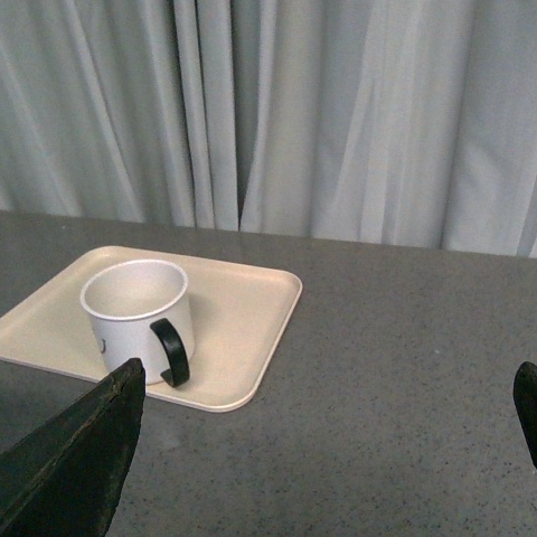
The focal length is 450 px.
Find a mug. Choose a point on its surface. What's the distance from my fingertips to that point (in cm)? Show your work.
Where the fingertips would meet: at (328, 374), depth: about 10.0 cm
Mug: at (134, 301), depth: about 44.8 cm
Forward = object depth - fingertip depth = 44.8 - 10.0 = 34.8 cm
Right of the fingertips: about -16.8 cm
Down from the fingertips: about 0.5 cm
Distance = sqrt(forward^2 + right^2 + down^2) = sqrt(34.8^2 + (-16.8)^2 + 0.5^2) = 38.6 cm
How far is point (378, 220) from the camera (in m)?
0.628
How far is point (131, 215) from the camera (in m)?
0.720
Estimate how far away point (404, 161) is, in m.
0.579
